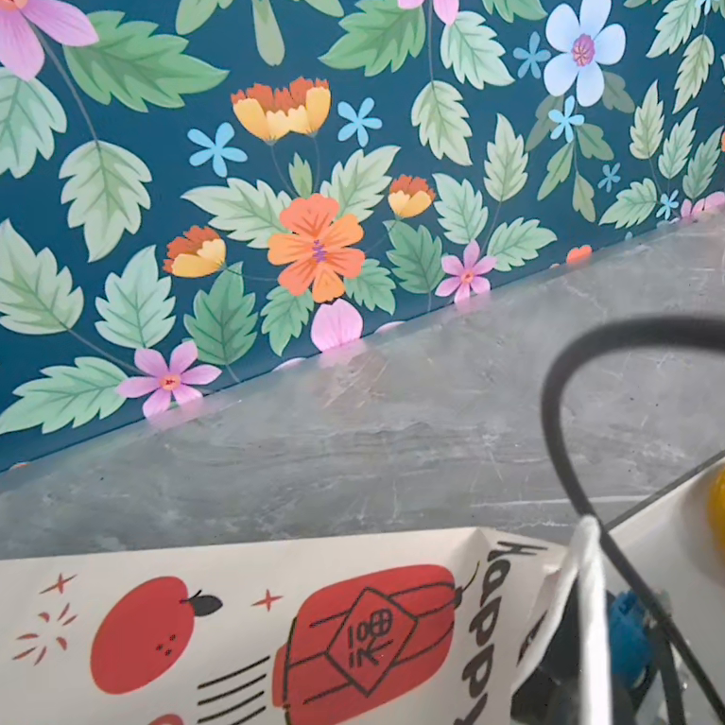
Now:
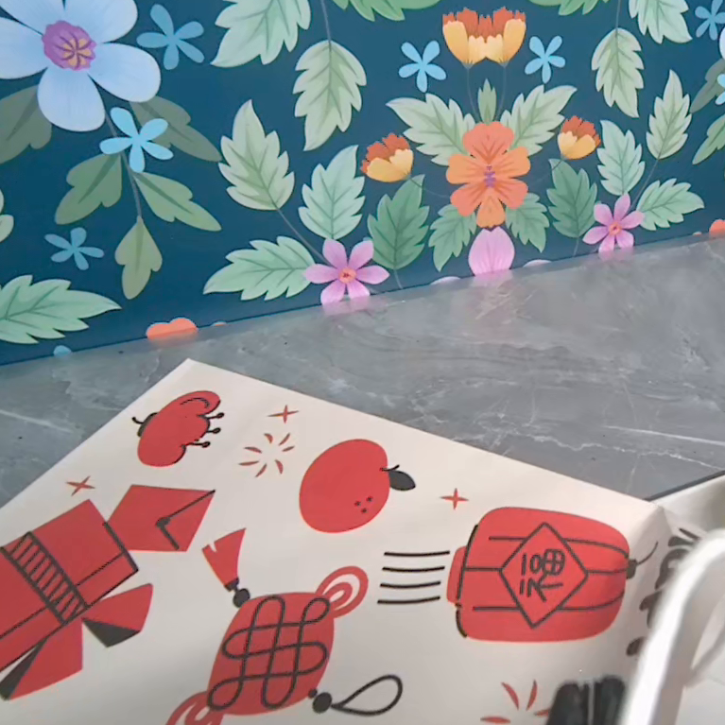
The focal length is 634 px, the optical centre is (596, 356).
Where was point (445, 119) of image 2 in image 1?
[256, 201]
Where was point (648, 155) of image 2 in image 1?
[490, 200]
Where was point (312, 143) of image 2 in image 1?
[97, 252]
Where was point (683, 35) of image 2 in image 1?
[505, 78]
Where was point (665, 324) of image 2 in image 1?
[528, 376]
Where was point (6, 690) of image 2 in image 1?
out of view
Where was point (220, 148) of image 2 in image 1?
out of view
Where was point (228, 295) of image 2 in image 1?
[24, 432]
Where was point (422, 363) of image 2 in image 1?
[266, 472]
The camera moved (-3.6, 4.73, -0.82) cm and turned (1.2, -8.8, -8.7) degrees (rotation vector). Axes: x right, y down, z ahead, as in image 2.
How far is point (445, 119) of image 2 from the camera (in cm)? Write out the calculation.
Same point in image 1: (256, 201)
Lens distortion: small, but non-square pixels can throw off triangulation
Depth: about 48.1 cm
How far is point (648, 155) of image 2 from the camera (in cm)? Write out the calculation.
Same point in image 1: (490, 200)
Lens distortion: small, but non-square pixels can throw off triangulation
Depth: about 57.6 cm
